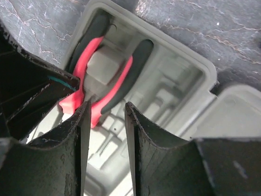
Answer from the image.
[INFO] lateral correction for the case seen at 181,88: Right by 6.9 centimetres
